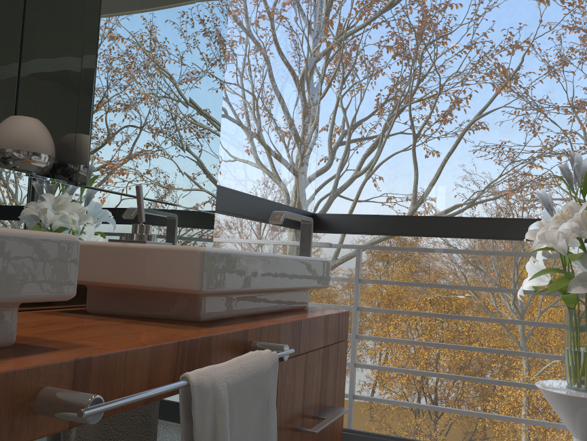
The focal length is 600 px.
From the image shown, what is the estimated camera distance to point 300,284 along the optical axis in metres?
1.55

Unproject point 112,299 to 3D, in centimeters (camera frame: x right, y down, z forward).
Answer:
(-38, 16, 124)

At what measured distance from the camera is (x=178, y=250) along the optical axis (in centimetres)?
111

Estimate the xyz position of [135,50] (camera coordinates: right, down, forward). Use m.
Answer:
(-0.40, -0.43, 1.52)

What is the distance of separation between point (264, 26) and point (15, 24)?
3.27 m

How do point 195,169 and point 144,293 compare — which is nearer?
point 144,293

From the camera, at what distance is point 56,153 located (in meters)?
1.41

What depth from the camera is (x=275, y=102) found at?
4.63 m

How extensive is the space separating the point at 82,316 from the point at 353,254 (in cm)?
1406

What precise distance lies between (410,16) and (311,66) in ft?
29.3

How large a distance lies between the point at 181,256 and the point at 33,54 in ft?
2.37

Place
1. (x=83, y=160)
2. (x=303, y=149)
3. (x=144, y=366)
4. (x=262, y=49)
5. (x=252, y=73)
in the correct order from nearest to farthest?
(x=144, y=366), (x=83, y=160), (x=252, y=73), (x=262, y=49), (x=303, y=149)

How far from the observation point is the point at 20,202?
1215 millimetres

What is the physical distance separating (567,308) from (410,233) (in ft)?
2.73

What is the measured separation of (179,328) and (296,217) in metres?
0.83

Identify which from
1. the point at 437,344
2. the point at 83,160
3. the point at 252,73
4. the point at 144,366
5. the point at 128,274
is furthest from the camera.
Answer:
the point at 437,344

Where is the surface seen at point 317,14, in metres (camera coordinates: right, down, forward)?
(0.53, -4.63, 13.64)

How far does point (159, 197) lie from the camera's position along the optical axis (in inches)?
64.1

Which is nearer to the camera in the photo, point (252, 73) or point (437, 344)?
point (252, 73)

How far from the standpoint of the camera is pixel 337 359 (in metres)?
1.66

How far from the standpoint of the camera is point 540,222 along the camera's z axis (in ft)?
6.72

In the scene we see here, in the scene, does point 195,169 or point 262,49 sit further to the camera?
point 262,49

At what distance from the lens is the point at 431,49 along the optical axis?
16.6ft
